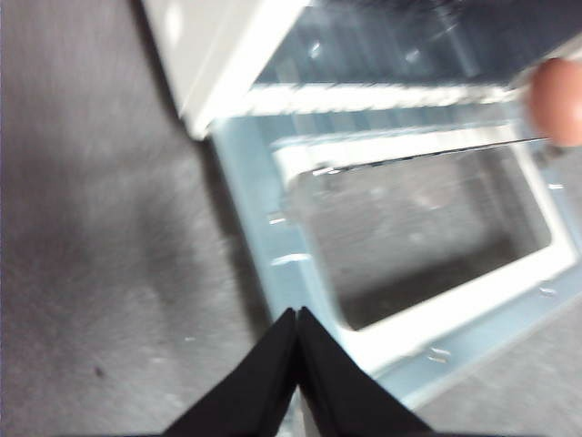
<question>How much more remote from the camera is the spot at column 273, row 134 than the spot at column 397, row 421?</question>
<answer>It's 16.9 centimeters farther away.</answer>
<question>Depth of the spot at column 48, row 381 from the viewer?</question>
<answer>It's 17.5 centimeters away.</answer>
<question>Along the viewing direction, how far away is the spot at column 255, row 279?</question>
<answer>Roughly 23.5 centimeters.</answer>
